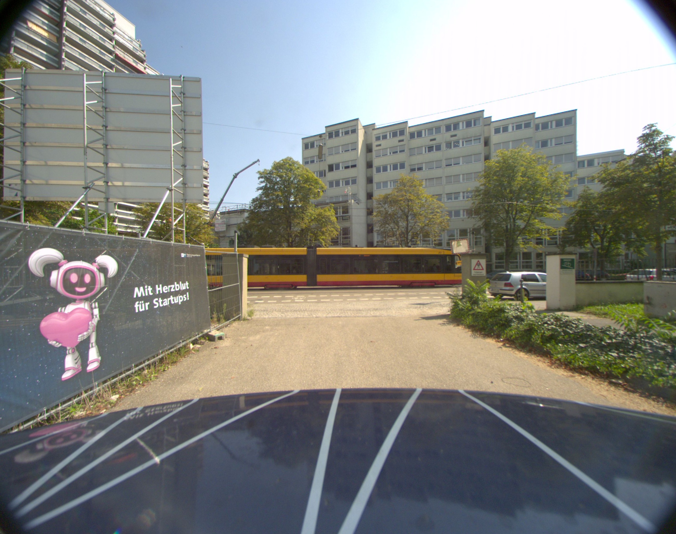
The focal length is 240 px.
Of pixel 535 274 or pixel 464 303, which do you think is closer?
pixel 464 303

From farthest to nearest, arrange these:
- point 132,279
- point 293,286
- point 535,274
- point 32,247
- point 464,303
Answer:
point 293,286 → point 535,274 → point 464,303 → point 132,279 → point 32,247

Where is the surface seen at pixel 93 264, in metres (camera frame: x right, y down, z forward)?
(-2.92, -0.07, 2.82)

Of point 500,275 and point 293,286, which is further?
point 293,286

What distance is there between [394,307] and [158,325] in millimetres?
8413

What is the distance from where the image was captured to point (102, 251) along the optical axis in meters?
2.93

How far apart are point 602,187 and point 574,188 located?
30.3 m

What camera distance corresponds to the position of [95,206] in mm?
6315

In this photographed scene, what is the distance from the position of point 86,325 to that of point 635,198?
2232 centimetres

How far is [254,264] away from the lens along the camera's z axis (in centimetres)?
1832

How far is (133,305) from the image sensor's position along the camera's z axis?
3336 millimetres

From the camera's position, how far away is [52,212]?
11368mm

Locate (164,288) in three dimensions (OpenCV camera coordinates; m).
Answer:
(-2.89, 0.31, 3.92)

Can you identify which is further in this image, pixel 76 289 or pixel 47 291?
pixel 76 289

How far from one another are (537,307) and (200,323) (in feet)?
37.7

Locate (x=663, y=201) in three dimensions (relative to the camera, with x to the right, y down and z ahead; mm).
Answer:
(16340, -3407, 11948)

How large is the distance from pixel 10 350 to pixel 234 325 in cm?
477

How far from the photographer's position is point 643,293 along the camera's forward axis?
20.0 ft

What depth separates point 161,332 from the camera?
12.4 ft

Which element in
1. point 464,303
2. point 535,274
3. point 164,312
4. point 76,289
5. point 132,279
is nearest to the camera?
point 76,289

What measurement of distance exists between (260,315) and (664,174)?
20.8 metres

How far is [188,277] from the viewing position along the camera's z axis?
4.56 m

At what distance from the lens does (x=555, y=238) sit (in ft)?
122
